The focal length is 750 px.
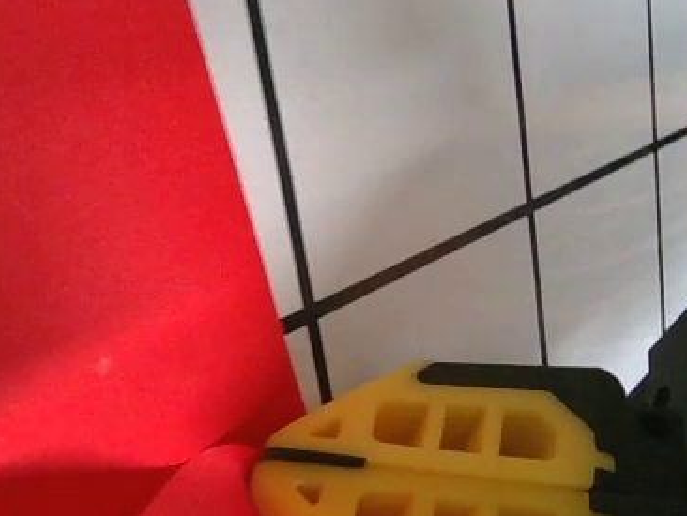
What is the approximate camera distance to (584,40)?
0.260 meters

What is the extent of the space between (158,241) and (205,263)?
0.038 ft

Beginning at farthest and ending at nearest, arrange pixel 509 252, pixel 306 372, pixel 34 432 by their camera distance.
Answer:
pixel 509 252
pixel 306 372
pixel 34 432

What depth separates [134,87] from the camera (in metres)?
0.130

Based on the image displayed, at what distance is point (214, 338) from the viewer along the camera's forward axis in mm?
145

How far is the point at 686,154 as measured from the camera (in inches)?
13.19

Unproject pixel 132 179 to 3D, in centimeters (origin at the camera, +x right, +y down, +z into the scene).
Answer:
(-3.8, -1.4, 13.0)

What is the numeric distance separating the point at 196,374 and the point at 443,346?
0.085 m

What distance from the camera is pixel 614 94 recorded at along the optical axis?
280mm

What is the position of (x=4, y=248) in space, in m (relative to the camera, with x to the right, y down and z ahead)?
(-0.053, -0.002, 0.112)

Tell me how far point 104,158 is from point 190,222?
0.070ft

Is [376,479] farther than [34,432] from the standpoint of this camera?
Yes

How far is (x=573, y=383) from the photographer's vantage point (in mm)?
148

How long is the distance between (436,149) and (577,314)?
99mm

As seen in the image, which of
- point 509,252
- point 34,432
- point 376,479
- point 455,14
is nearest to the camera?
point 34,432

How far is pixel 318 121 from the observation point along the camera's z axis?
6.55 inches

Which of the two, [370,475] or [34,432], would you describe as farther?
[370,475]

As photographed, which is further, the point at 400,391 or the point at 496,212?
the point at 496,212

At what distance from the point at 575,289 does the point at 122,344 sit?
7.02 inches

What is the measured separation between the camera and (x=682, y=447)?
0.141 m

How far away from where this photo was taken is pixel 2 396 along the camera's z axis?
0.368 feet

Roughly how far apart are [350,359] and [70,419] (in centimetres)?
7.3

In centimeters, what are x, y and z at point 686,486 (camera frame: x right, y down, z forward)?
(6.0, 4.1, 13.5)
